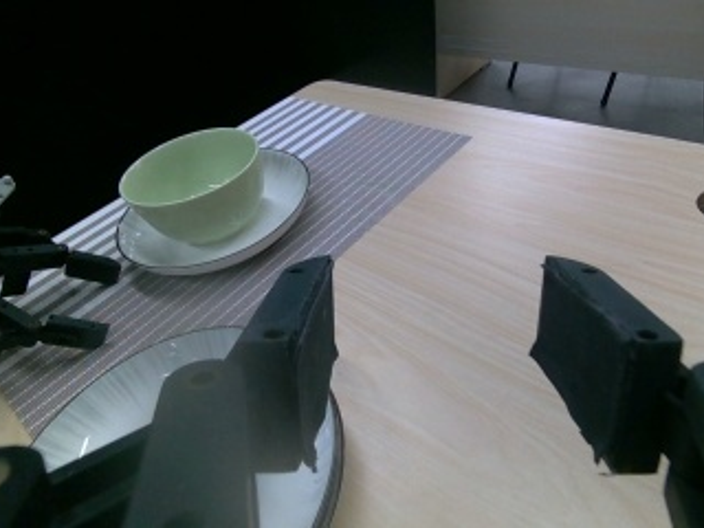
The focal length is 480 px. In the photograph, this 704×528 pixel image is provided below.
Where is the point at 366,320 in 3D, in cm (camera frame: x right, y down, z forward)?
(1.1, 4.0, 34.4)

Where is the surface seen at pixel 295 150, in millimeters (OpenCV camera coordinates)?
(-63, -131, 557)

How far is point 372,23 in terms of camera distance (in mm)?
1494

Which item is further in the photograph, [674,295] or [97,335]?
[97,335]

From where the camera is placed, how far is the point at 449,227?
398 mm

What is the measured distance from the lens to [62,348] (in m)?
0.394

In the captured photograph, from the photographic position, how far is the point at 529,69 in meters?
2.080

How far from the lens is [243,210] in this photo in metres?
0.418

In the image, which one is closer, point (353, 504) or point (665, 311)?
point (353, 504)

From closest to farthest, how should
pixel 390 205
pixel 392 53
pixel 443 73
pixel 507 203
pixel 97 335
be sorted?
1. pixel 97 335
2. pixel 507 203
3. pixel 390 205
4. pixel 392 53
5. pixel 443 73

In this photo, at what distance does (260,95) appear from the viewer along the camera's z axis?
1.655m

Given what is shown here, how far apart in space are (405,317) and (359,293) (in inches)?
1.81

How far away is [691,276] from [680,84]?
1885mm

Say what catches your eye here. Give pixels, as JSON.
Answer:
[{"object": "bowl", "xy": [194, 183]}]

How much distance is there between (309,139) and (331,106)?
0.279 feet

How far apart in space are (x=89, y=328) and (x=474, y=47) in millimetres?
1678

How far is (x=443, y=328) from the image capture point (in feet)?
1.059

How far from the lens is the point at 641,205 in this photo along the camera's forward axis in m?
0.365
